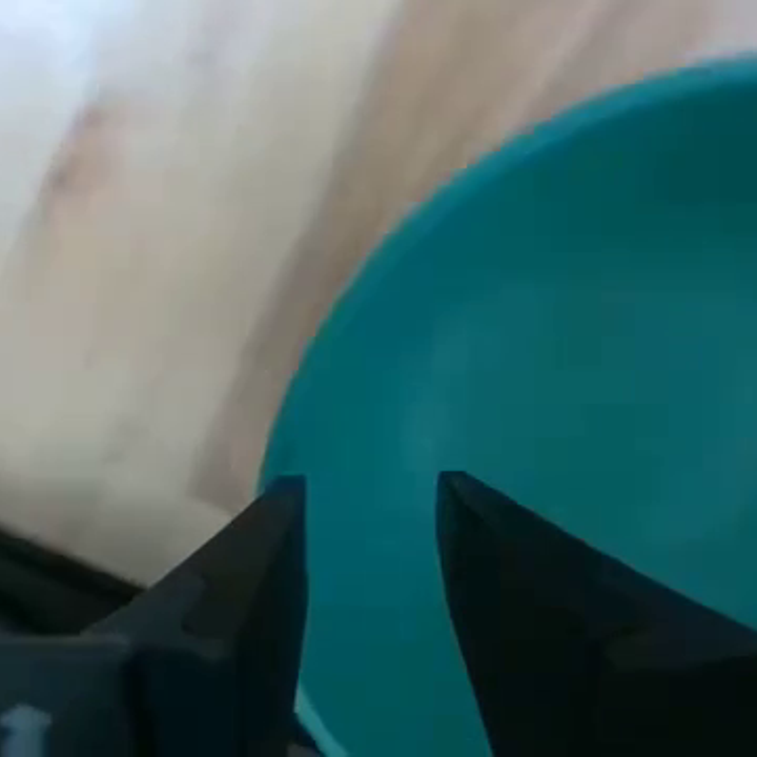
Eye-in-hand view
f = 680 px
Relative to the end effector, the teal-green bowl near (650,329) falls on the right.
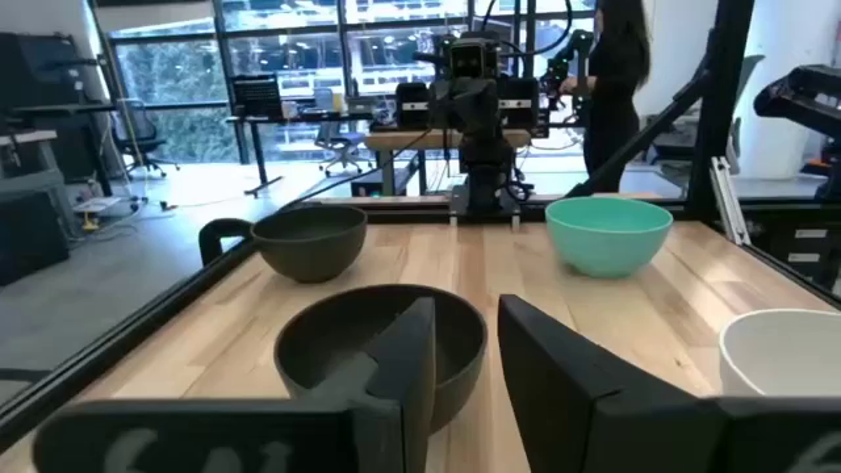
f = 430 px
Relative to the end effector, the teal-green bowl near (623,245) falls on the right.
